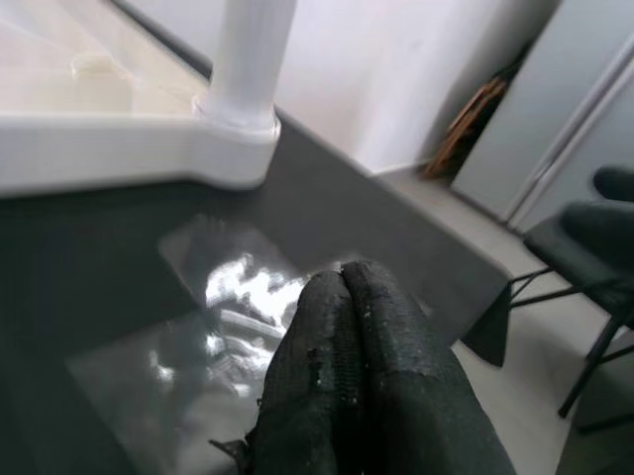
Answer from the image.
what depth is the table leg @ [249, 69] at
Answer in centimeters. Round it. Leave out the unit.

29

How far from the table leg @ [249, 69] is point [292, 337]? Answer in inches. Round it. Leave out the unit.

11

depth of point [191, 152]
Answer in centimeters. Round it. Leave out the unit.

30

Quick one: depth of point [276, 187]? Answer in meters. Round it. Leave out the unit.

0.32

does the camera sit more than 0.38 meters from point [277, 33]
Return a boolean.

False

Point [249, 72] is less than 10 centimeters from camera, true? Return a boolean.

False

